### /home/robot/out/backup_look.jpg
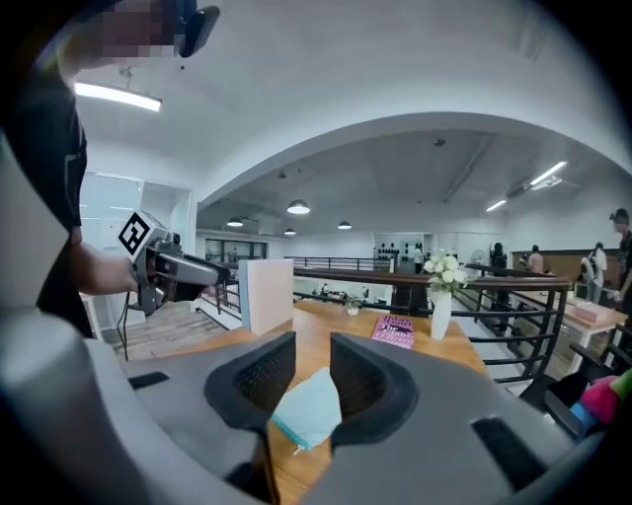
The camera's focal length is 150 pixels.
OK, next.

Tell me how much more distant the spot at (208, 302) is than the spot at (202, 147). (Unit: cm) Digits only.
78.3
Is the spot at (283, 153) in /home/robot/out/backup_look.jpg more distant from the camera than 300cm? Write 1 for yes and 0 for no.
0
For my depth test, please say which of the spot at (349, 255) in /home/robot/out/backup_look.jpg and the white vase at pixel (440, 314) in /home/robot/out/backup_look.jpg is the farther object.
spot at (349, 255) in /home/robot/out/backup_look.jpg
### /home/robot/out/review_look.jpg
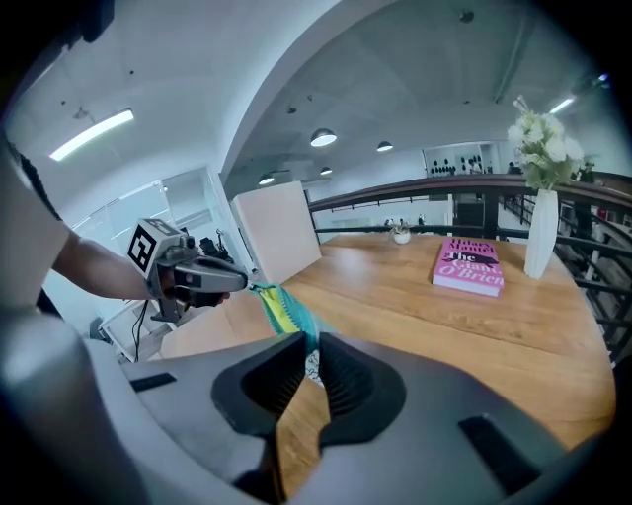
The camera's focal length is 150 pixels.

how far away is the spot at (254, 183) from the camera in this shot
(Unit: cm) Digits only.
431.6
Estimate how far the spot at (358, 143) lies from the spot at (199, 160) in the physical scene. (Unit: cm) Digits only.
478.8
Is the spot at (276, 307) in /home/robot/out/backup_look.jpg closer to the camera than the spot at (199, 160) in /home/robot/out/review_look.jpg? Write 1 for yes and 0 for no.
1
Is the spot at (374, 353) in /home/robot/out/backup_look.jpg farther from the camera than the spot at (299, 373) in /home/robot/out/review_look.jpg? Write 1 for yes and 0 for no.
0
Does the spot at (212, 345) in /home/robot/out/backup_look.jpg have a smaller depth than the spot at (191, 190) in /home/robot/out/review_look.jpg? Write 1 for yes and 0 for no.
1
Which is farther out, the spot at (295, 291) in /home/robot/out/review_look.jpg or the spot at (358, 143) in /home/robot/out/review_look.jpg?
spot at (358, 143) in /home/robot/out/review_look.jpg
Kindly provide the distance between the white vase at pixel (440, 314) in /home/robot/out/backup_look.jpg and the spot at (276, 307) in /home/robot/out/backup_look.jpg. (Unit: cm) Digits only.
71.0
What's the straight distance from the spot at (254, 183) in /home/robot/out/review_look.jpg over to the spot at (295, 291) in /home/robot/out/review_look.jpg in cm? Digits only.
501.5
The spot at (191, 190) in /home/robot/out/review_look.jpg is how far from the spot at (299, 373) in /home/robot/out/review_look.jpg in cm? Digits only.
504.5
